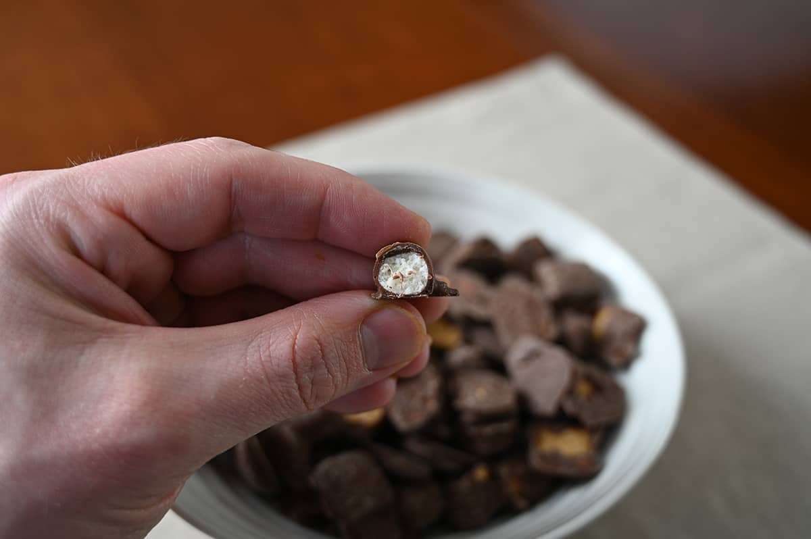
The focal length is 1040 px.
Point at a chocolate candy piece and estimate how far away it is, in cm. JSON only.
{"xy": [406, 273], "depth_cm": 23.4}
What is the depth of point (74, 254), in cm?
21.6
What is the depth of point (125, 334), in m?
0.203
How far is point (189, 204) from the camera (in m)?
0.234
